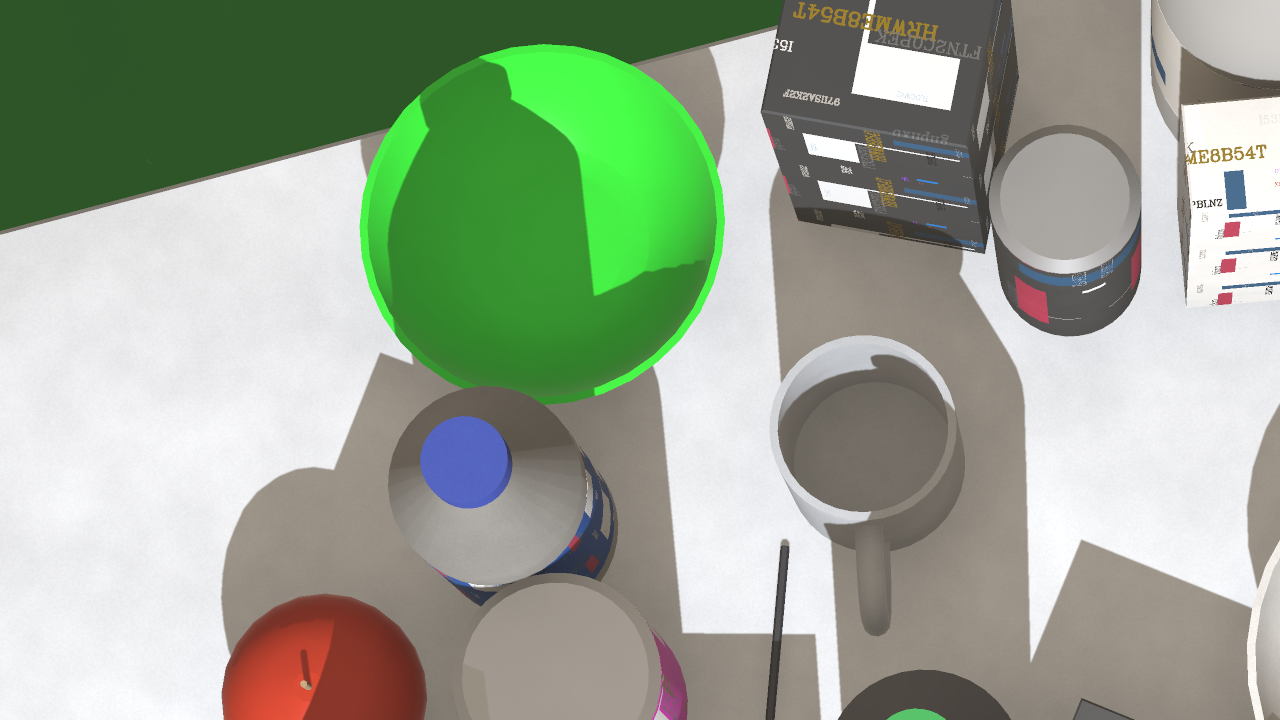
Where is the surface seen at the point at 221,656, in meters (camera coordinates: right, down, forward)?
(-0.158, 0.112, 1.813)

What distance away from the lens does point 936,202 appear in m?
1.729

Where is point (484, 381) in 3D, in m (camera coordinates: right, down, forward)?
(-0.058, 0.008, 1.787)

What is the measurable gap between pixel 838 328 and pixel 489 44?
0.903 m

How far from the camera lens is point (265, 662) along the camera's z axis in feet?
5.722

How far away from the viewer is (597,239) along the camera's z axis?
5.975ft

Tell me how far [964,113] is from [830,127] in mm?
46

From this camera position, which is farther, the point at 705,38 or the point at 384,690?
the point at 705,38

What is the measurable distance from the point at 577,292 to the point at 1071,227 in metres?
0.228

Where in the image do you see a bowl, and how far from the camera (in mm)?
(542, 223), 1824 mm

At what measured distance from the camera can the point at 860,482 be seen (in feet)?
5.890

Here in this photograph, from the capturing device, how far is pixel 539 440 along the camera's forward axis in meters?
1.674

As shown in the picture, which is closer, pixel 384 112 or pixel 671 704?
pixel 671 704

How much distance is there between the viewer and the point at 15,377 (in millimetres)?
1839

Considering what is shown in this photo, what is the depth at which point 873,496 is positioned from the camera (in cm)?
179.4

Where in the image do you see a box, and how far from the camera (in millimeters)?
[893, 114], 1629 millimeters

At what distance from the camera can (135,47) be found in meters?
2.704

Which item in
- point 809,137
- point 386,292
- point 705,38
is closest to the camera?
point 809,137

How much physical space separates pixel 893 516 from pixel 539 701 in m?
0.143
